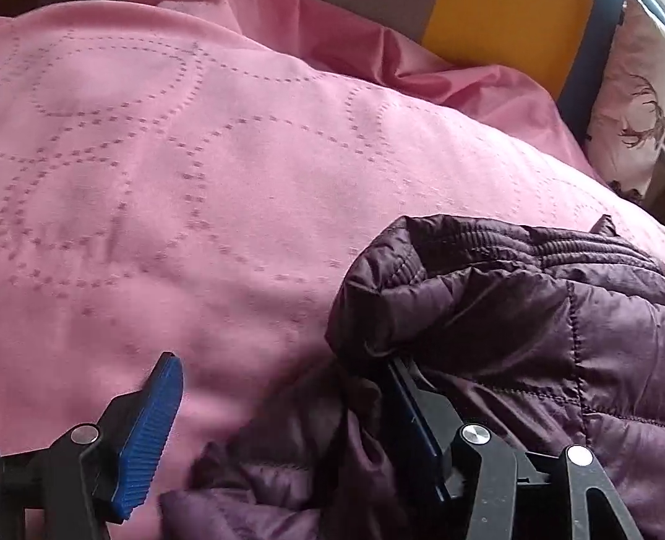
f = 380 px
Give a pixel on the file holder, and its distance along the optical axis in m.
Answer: The camera can't see the file holder from here.
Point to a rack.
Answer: I can't find the rack in this picture.
